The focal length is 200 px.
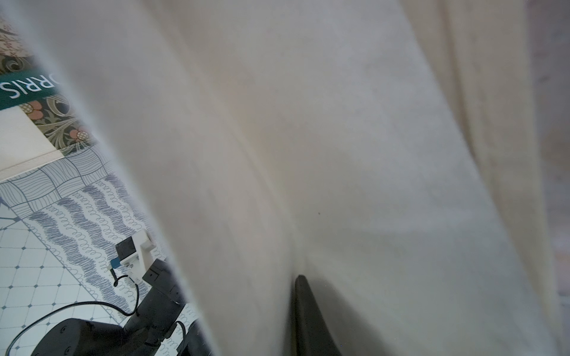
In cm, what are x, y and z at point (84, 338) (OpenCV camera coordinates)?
(-21.0, 16.2, 21.1)

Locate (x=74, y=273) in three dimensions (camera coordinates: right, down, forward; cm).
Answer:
(-55.4, 24.8, 53.2)

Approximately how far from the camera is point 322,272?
0.267ft

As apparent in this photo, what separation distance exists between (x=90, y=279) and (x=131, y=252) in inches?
15.61

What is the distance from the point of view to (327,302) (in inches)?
2.98

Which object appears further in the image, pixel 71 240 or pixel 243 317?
pixel 71 240

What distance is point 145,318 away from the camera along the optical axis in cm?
27.7

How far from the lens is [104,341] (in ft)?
0.748

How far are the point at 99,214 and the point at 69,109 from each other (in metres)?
0.404

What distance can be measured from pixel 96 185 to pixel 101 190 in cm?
1.8

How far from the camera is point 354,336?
7.4 cm

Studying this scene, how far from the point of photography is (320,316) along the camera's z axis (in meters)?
0.063

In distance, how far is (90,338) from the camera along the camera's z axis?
216 mm

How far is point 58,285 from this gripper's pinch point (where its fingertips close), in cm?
74.3

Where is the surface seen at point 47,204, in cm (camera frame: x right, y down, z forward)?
(-62.0, 7.6, 52.7)

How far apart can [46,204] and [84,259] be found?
16.5 cm

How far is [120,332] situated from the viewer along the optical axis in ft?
0.817

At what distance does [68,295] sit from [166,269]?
1.589 feet

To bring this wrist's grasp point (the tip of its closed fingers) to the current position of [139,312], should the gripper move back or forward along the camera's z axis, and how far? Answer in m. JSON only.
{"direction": "forward", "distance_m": 0.186}

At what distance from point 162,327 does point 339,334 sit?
0.325m

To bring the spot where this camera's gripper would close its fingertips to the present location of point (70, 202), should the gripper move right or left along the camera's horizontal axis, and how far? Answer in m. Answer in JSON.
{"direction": "left", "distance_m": 0.587}

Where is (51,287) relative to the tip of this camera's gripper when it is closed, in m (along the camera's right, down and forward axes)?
(-0.585, 0.219, 0.409)

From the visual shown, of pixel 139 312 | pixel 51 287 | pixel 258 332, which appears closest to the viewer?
pixel 258 332

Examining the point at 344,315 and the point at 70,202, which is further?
the point at 70,202

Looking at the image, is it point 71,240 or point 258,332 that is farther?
point 71,240

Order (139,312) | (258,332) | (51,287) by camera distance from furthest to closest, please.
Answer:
(51,287), (139,312), (258,332)

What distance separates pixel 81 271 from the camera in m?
0.539
